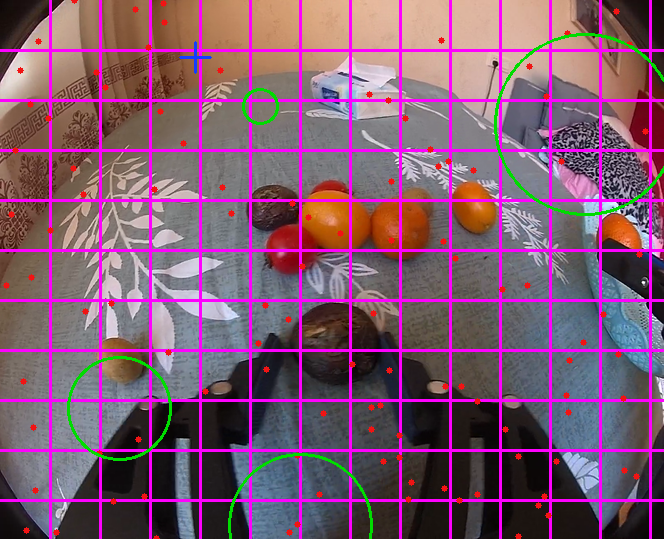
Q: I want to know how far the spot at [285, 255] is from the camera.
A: About 5.5 inches.
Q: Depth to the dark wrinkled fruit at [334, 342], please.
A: About 4.2 inches.
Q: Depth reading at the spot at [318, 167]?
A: About 8.9 inches.
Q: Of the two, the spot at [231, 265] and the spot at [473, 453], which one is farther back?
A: The spot at [231, 265].
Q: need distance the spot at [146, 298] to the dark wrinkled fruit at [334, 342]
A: About 5.1 inches.
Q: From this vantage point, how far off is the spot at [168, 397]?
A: About 4.1 inches.
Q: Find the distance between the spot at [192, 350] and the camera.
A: About 4.8 inches.
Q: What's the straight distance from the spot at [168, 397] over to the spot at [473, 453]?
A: About 6.2 inches.
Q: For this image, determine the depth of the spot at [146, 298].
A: About 5.4 inches.
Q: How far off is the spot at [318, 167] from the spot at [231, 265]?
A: About 5.0 inches.
